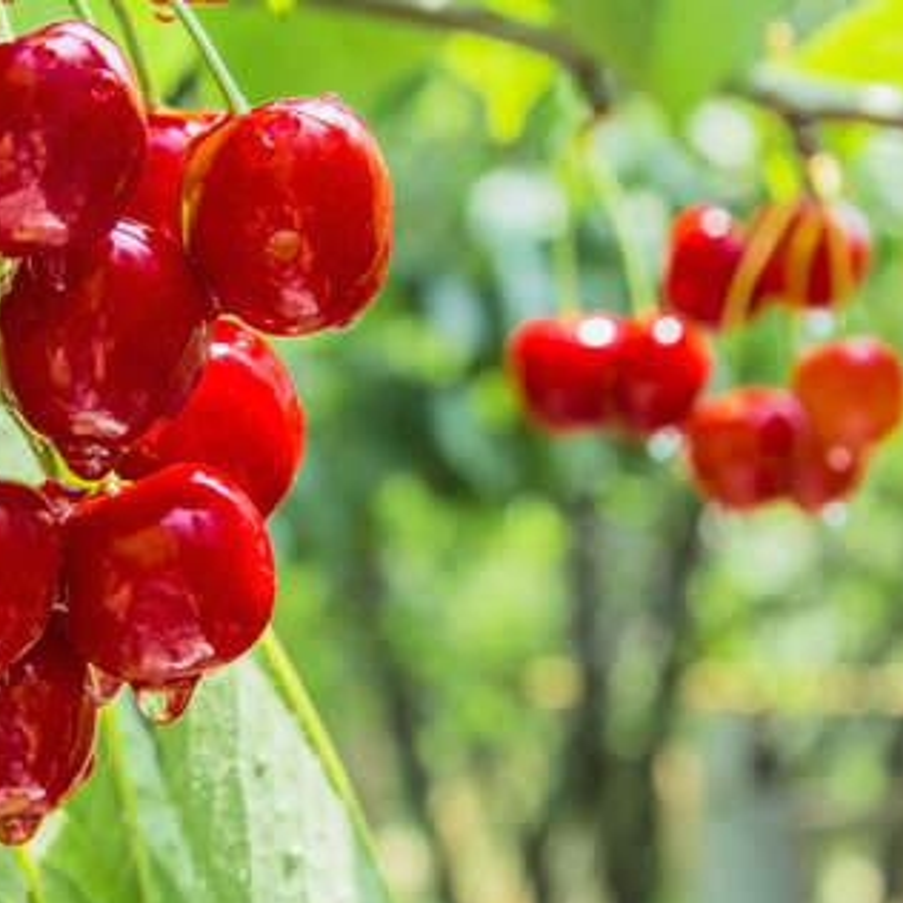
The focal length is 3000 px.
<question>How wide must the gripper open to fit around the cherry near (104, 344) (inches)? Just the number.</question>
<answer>1</answer>
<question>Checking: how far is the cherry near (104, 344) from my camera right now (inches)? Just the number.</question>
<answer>12</answer>
